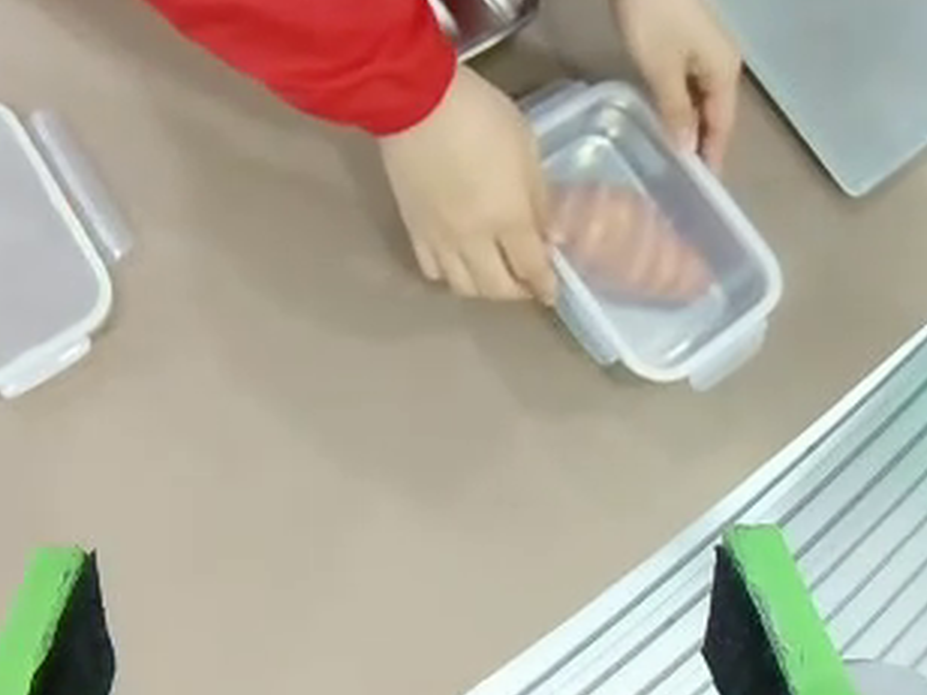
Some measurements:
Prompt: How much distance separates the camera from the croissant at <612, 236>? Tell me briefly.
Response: In camera coordinates, the croissant at <612, 236> has a depth of 0.714 meters.

